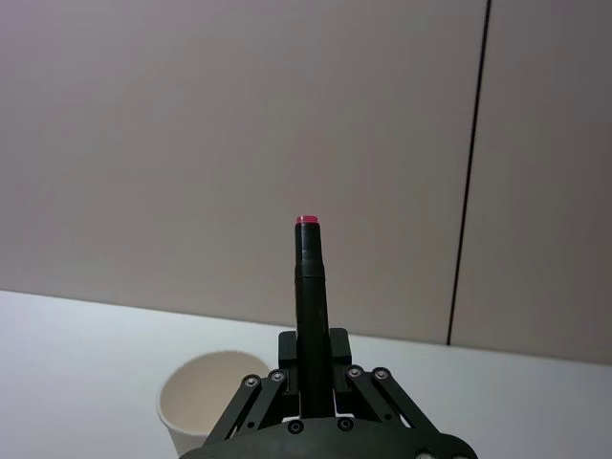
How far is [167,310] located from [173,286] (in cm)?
4.6

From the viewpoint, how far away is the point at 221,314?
21.78 inches

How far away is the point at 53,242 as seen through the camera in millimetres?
556

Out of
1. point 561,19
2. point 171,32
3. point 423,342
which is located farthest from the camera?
point 423,342

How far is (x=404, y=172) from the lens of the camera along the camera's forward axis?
16.86 inches

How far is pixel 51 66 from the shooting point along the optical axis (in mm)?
450

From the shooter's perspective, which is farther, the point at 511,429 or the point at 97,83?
the point at 97,83

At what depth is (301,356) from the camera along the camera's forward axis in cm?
14.8

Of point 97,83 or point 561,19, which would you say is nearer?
point 561,19

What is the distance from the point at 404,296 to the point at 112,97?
43.6 centimetres

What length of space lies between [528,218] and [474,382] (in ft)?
0.646

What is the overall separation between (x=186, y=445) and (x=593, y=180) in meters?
0.443

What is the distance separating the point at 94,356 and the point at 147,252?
0.148m

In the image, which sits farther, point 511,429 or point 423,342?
point 423,342

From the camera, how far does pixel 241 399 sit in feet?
0.424

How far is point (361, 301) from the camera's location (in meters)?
0.495

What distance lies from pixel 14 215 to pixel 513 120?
2.185 feet

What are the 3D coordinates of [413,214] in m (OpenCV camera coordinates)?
(0.125, -0.017, 0.442)

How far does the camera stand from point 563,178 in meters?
0.391

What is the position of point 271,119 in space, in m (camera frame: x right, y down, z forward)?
(-0.041, -0.127, 0.435)

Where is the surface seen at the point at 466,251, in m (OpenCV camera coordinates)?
(0.187, 0.027, 0.440)

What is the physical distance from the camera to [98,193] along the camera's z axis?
1.675ft

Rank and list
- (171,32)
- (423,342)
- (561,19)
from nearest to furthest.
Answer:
(561,19)
(171,32)
(423,342)
